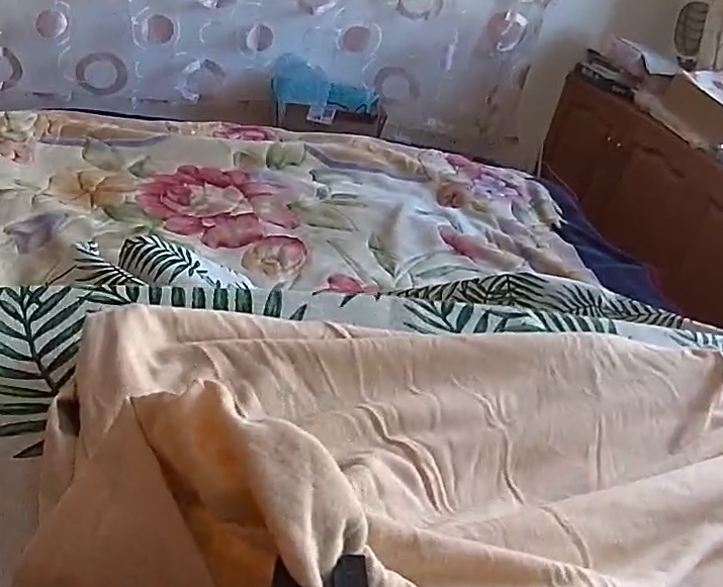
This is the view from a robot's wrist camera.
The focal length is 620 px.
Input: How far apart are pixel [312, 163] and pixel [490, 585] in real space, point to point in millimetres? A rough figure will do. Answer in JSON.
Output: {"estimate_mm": 1069}
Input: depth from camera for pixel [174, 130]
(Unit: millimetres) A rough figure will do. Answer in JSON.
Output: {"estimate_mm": 1152}
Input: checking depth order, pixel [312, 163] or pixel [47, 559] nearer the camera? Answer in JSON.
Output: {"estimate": "pixel [47, 559]"}
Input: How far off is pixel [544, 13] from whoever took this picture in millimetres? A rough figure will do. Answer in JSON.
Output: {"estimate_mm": 1932}
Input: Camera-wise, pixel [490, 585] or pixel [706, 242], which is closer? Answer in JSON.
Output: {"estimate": "pixel [490, 585]"}
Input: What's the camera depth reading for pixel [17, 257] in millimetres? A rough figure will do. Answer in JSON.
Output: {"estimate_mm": 696}
